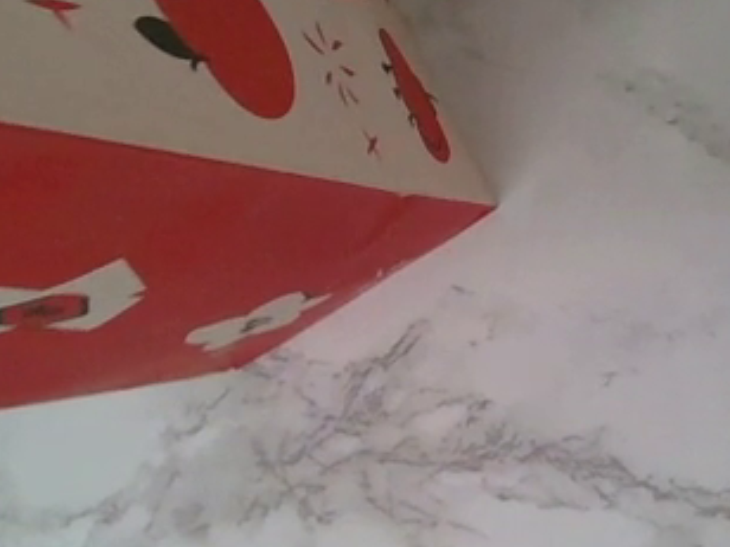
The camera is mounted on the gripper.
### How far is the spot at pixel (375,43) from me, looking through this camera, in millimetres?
Roughly 247mm.

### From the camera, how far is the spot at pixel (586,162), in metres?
Around 0.253m.

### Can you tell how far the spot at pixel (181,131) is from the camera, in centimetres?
I'd say 15.4cm.

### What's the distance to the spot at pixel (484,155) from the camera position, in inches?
The spot at pixel (484,155) sits about 10.6in away.

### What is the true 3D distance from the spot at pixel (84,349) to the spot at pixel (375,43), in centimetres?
10.5cm

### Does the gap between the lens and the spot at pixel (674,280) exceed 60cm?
No.

